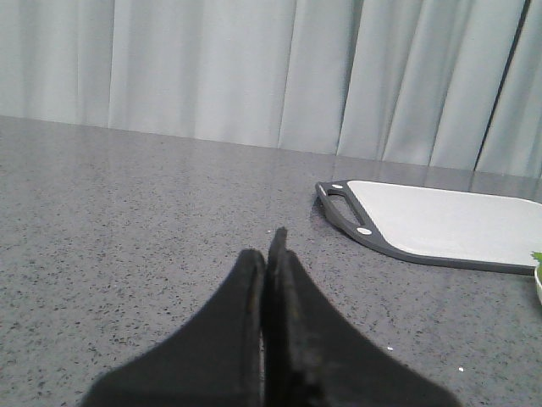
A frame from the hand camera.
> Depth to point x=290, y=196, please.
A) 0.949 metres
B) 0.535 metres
B) 0.535 metres
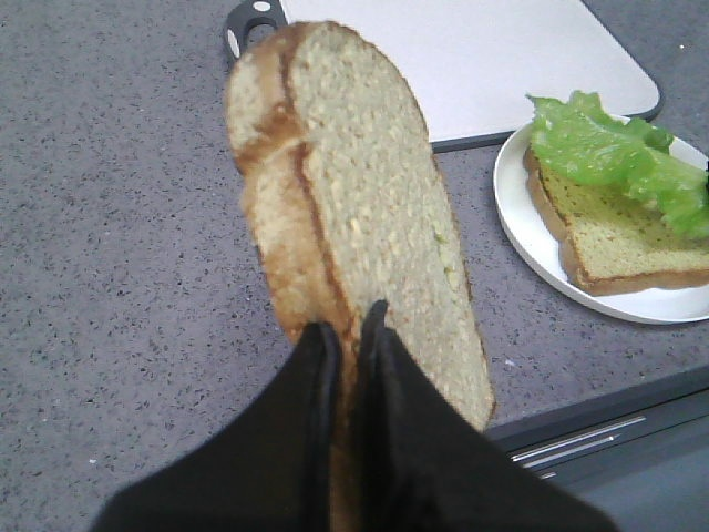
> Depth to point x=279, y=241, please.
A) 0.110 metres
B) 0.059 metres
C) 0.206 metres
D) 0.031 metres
A) 0.110 metres
